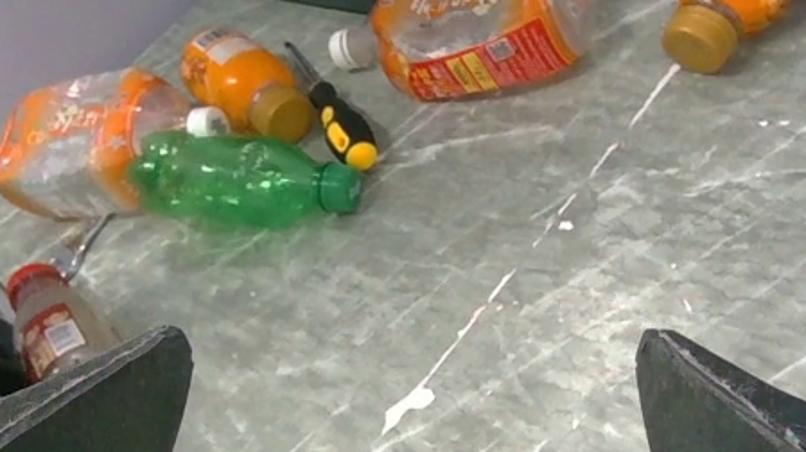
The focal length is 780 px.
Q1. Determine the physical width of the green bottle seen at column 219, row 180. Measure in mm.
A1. 58 mm

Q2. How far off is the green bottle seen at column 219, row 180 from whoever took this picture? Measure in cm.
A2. 51.1 cm

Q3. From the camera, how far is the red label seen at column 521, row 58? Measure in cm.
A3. 48.6 cm

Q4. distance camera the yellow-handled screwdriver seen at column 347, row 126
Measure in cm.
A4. 52.3 cm

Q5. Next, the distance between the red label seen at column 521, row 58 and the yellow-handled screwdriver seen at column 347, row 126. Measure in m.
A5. 0.125 m

